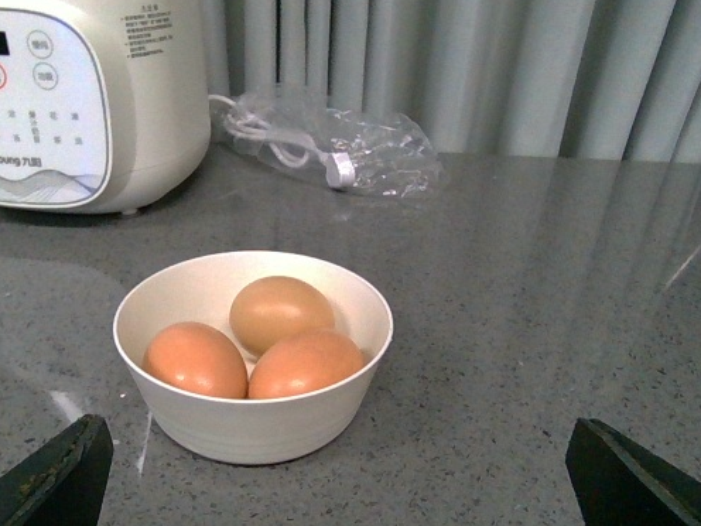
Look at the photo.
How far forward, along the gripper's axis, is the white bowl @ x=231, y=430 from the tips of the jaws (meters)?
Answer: 0.081 m
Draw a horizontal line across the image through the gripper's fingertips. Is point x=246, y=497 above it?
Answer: no
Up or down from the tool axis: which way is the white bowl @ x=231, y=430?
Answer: down
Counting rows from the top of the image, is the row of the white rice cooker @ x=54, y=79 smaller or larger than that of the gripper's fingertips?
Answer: smaller
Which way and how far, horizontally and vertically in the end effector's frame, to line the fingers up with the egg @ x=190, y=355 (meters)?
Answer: left 0.046 m; down 0.061 m
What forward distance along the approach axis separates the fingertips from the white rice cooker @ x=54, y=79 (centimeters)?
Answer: 31.3 cm
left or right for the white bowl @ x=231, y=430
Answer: left
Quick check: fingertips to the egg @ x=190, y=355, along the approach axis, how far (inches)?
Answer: 4.4 in
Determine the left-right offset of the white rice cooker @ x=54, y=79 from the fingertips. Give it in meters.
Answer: left 0.159 m
